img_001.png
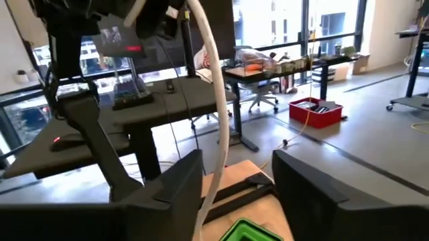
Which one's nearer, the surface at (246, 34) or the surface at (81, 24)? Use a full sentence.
Between the surface at (246, 34) and the surface at (81, 24), the one that comes first in depth is the surface at (81, 24).
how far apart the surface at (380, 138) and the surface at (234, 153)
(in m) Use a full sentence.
The actual distance between the surface at (380, 138) and the surface at (234, 153) is close to 1.56 meters.
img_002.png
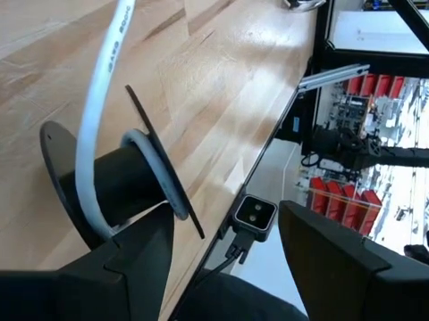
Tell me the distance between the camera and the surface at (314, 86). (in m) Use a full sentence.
The z-distance from the camera to the surface at (314, 86) is 0.59 meters.
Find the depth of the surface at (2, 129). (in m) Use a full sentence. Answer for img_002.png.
Measured from the camera, the surface at (2, 129) is 0.11 meters away.
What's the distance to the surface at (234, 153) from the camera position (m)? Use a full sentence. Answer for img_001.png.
The surface at (234, 153) lies at roughly 2.34 meters from the camera.
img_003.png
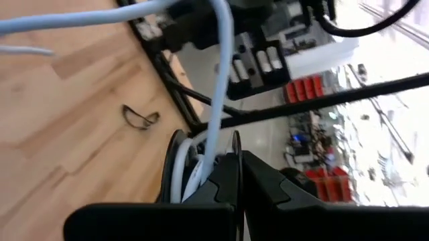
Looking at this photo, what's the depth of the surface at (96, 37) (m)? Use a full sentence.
The surface at (96, 37) is at a depth of 0.59 meters.
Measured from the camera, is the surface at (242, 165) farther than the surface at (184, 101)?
No.
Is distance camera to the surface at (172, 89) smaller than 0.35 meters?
No.
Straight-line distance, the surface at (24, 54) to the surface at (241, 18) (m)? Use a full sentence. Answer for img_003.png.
The distance from the surface at (24, 54) to the surface at (241, 18) is 0.49 meters.
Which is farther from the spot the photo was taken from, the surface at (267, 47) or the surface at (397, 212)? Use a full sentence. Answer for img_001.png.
When the surface at (267, 47) and the surface at (397, 212) are compared by camera distance, the farther is the surface at (267, 47).
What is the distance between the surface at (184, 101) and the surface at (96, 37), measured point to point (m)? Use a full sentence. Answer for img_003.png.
As the crow flies, the surface at (184, 101) to the surface at (96, 37) is 0.38 meters.
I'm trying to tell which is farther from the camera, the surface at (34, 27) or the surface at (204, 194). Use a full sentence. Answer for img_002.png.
Of the two, the surface at (34, 27) and the surface at (204, 194), the farther is the surface at (204, 194).
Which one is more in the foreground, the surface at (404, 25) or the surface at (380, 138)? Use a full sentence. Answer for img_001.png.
Between the surface at (404, 25) and the surface at (380, 138), the one closer to the camera is the surface at (380, 138).
